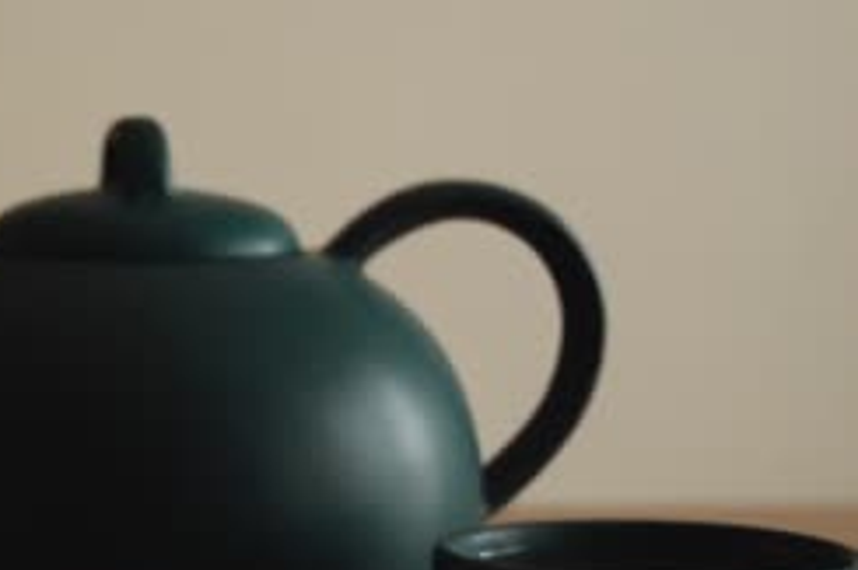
Q: What's the z-distance of the teapot lid at (138, 215) from the camera? Round it.
A: 0.75 metres
Q: Quick one: depth of the dark green teapot at (96, 414)? Round it.
A: 0.71 metres
